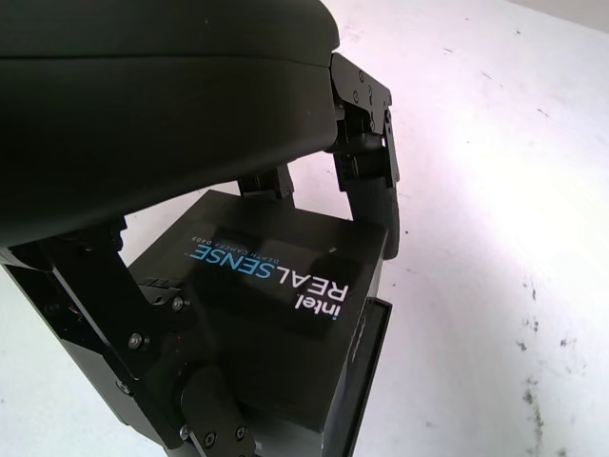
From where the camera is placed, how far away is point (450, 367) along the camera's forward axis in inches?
8.27

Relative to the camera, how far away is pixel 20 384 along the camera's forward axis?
0.17 meters

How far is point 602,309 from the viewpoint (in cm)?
24.4
